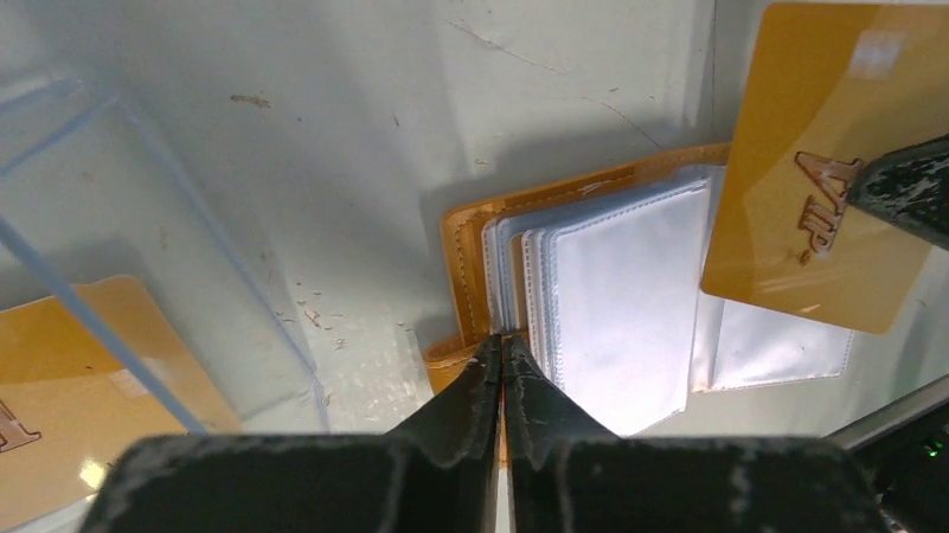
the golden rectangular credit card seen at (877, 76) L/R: right
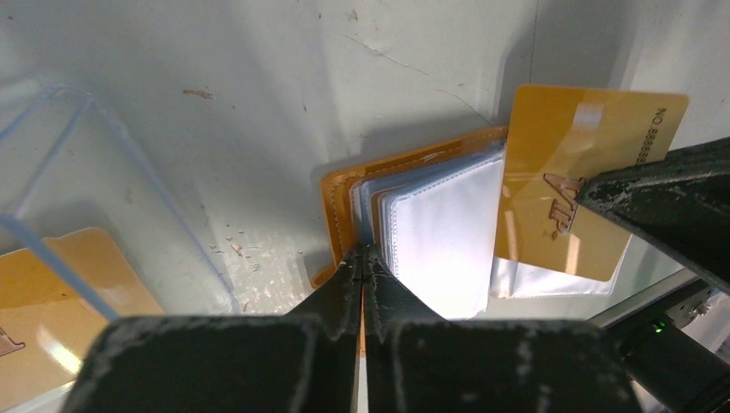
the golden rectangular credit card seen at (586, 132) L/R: right
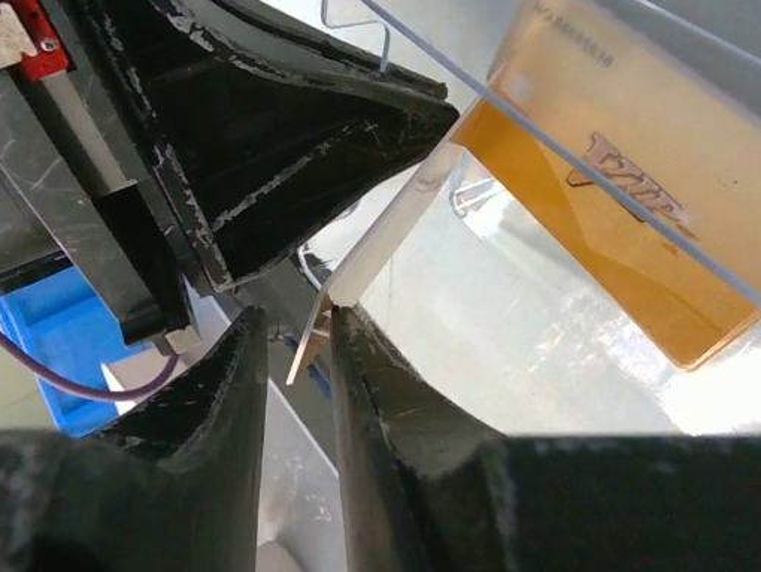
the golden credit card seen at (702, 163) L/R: right
